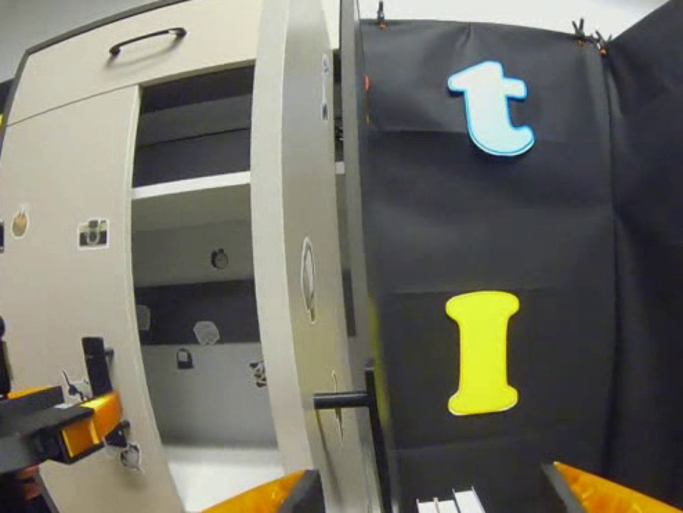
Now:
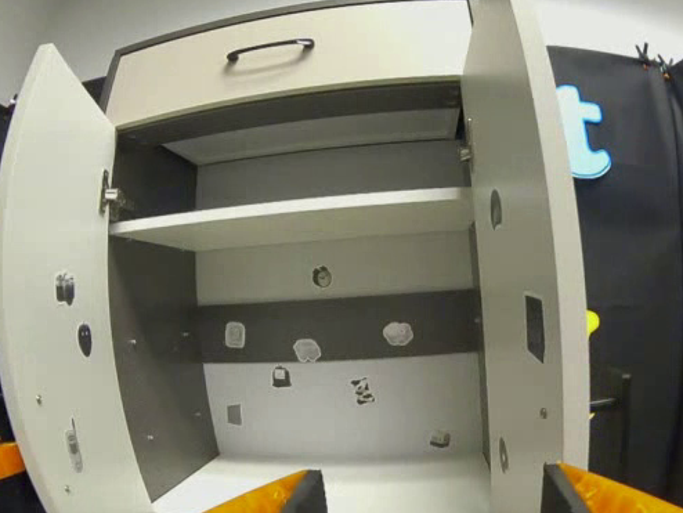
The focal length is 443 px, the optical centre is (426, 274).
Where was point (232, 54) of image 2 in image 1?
[115, 48]
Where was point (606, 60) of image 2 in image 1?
[539, 36]
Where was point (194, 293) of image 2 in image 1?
hidden
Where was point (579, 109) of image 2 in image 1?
[502, 85]
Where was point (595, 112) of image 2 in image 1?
[519, 88]
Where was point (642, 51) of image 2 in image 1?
[578, 27]
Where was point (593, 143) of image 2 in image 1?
[516, 119]
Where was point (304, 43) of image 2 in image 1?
[176, 32]
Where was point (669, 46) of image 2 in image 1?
[608, 21]
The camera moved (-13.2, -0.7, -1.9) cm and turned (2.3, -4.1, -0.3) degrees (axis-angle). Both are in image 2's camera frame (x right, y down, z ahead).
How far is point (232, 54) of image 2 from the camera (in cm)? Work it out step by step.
In image 1: (115, 48)
Lens distortion: too large to triangulate
Estimated depth ≈ 46.0 cm
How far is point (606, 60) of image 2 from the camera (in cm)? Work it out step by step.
In image 1: (539, 36)
Lens distortion: too large to triangulate
Estimated depth ≈ 110.9 cm
